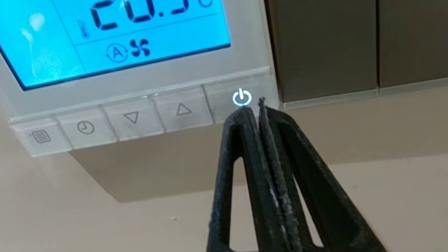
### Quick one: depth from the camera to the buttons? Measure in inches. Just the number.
5.3

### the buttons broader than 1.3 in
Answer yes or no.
No.

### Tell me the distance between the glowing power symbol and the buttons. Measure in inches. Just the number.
1.3

